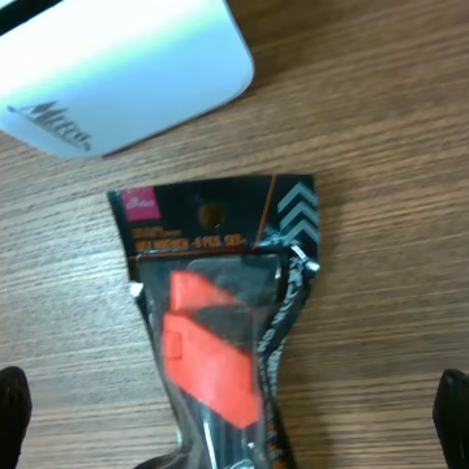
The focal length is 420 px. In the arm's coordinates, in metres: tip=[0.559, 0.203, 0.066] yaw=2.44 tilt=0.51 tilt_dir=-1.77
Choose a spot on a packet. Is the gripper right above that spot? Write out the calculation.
Packet: at (219, 235)
Spot straight below the gripper: (276, 331)
Gap right in the image ≈ -0.023 m
Gap up in the image ≈ 0.036 m
Image right, in the arm's axes = (cos(yaw), sin(yaw)) = (cos(2.44), sin(2.44)) = (-0.764, 0.645)
Image up, in the arm's axes = (-sin(yaw), cos(yaw)) = (-0.645, -0.764)
Move = gap right × image right + gap up × image up = -0.023 × (-0.764, 0.645) + 0.036 × (-0.645, -0.764) = (-0.006, -0.042) m
Goal = tip + move = (0.559, 0.203) + (-0.006, -0.042) = (0.553, 0.161) m
Length of the move = √((-0.006)² + (-0.042)²) = 0.042 m
Lined up (within 0.02 m)? 0.042 ≥ 0.02, so no
